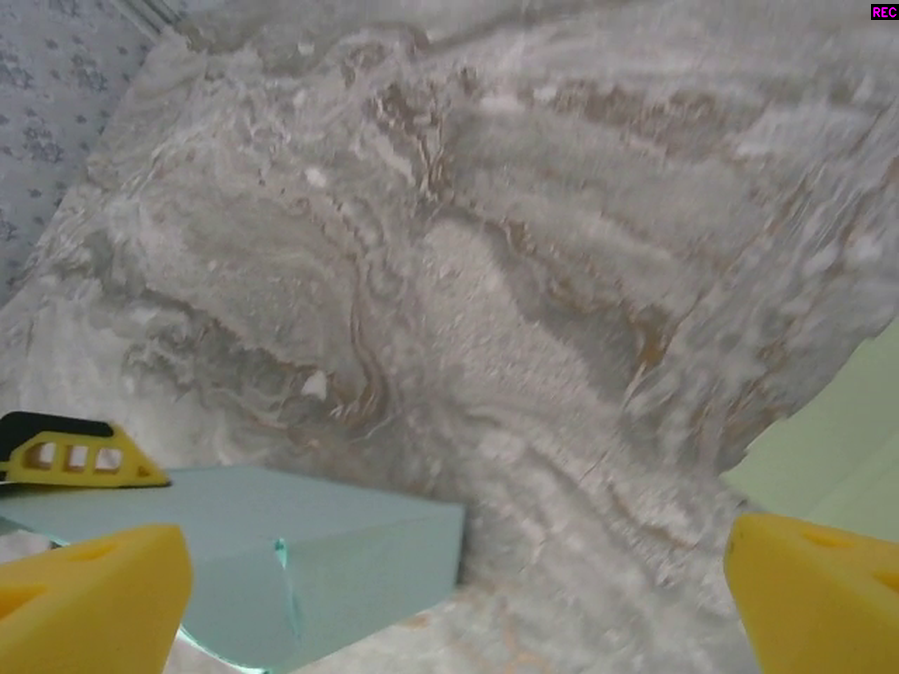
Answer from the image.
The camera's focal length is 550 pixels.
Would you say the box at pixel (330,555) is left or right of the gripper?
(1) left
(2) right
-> (1) left
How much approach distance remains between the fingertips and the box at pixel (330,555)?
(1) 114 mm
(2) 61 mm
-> (2) 61 mm
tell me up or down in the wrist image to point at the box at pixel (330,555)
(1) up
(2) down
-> (2) down
